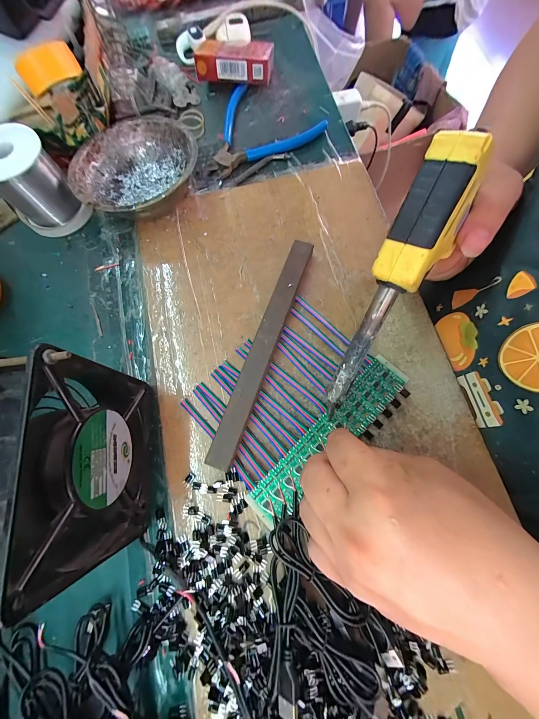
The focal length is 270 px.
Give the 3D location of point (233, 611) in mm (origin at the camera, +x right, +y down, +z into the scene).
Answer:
(-26, 181, 195)

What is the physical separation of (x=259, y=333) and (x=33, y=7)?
14.39 inches

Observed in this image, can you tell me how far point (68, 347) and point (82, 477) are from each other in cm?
15.9

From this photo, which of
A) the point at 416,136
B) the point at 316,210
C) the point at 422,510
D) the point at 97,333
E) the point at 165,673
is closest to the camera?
the point at 422,510

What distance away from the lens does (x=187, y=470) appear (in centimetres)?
22.4

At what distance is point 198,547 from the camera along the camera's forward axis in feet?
0.681

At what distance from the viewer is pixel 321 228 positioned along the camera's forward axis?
28.4cm

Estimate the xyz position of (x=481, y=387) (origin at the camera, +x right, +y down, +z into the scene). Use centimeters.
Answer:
(16.5, 2.2, 21.0)

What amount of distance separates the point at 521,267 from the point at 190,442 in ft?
0.912

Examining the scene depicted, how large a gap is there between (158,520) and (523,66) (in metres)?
0.517

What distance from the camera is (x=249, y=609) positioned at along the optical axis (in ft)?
0.639

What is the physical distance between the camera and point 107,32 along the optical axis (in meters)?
0.263

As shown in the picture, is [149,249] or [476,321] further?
[149,249]

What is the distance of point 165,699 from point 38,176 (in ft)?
1.478

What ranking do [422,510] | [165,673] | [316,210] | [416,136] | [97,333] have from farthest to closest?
[416,136] → [316,210] → [97,333] → [165,673] → [422,510]

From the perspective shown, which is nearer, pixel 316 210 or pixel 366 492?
pixel 366 492

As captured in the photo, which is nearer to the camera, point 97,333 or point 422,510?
point 422,510

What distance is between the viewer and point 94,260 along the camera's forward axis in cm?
28.6

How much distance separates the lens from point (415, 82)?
83.6 centimetres

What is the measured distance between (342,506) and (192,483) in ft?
0.429

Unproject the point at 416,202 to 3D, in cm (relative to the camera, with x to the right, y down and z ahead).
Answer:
(8.1, -8.7, 15.0)

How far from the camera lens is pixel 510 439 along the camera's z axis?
0.199m

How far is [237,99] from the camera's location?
1.112 feet
